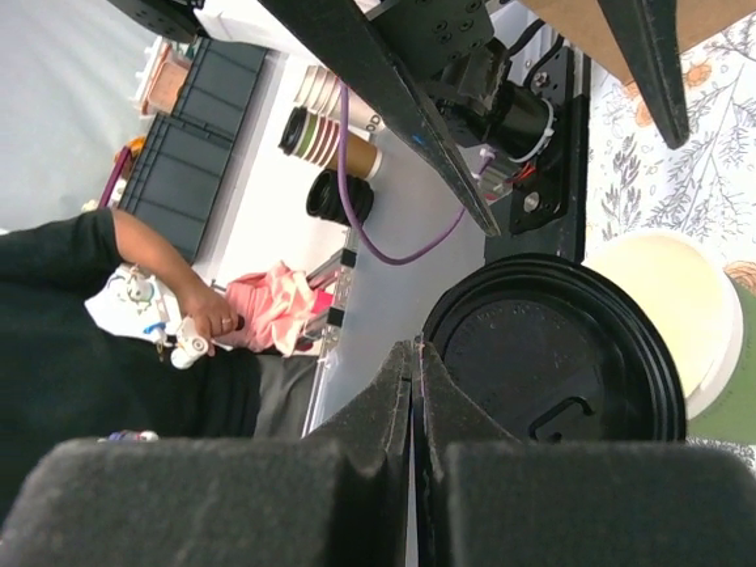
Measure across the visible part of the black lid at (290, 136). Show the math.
True size: about 8.5 cm
Edge pixels: (285, 153), (302, 107)
Size in the image = sqrt((302 - 285)^2 + (153 - 107)^2) = 49 px
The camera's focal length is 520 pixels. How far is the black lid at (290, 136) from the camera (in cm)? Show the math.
Depth = focal length * true size / size in the image = 520 * 8.5 / 49 = 90.2 cm
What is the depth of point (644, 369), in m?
0.168
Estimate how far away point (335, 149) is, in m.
0.886
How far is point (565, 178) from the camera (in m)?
0.456
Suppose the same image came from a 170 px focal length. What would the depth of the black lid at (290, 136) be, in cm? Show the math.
Depth = focal length * true size / size in the image = 170 * 8.5 / 49 = 29.5 cm
